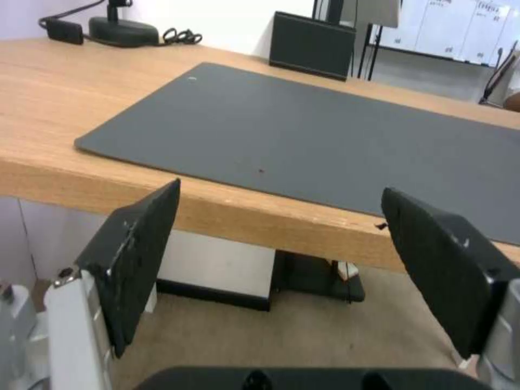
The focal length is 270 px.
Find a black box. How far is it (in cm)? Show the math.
Location: (307, 45)
Edge pixels: (272, 37), (351, 54)
Apparent size = sqrt((351 - 272)^2 + (54 - 37)^2) = 81 px
Actual size ≈ 19.7 cm
Distance from the camera = focal length * actual size / apparent size = 270 * 19.7 / 81 = 65.7 cm
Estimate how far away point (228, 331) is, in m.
1.046
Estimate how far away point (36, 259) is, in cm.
105.9
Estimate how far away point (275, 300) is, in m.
1.181
